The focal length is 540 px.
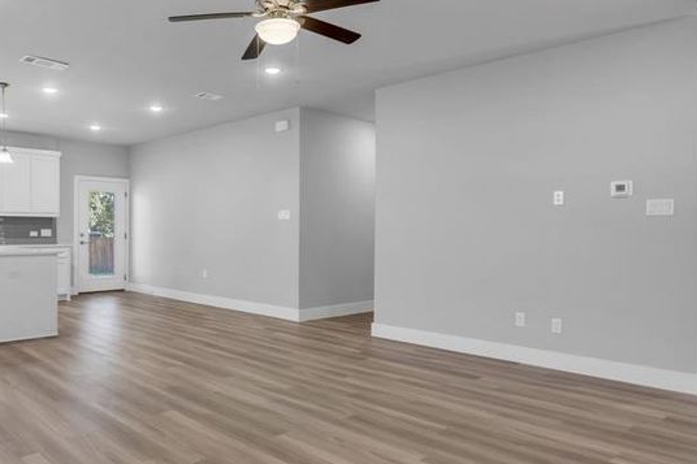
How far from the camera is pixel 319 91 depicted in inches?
260

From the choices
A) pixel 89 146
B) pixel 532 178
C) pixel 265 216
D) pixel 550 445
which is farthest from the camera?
pixel 89 146

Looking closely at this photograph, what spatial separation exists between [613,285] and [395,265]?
216 cm

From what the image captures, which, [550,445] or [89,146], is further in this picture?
[89,146]

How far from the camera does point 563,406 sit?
4142mm

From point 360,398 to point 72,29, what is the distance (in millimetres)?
3783

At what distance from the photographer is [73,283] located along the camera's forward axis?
959 cm

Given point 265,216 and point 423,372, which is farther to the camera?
point 265,216

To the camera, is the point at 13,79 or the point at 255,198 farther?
the point at 255,198

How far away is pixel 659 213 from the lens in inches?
184

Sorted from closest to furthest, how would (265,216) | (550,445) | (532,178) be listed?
(550,445) → (532,178) → (265,216)

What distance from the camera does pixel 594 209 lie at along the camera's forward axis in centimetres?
497

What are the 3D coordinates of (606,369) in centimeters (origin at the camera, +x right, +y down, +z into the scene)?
(209, 112, 492)

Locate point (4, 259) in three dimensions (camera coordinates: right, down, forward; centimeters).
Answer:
(-382, 31, 556)

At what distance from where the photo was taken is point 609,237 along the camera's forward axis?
16.1 ft

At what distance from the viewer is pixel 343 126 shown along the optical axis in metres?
8.06

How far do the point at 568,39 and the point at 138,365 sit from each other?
4776 millimetres

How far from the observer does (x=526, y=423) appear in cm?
376

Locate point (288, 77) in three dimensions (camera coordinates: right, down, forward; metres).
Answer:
(-0.69, -1.73, 5.91)

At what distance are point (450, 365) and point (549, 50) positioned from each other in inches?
119

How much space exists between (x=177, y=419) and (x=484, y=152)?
12.5 ft

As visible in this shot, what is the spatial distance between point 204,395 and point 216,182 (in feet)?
16.7

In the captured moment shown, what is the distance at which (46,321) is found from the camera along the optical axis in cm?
593
